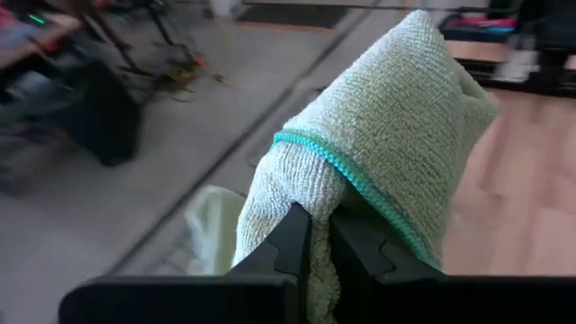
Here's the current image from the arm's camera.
Locate a teal-stitched hem and estimate the distance from the camera (meters).
Answer:
(x=337, y=164), 0.09 m
What's the spatial distance between point (x=520, y=101) and point (x=30, y=181)? Answer in meters.
Answer:
3.16 m.
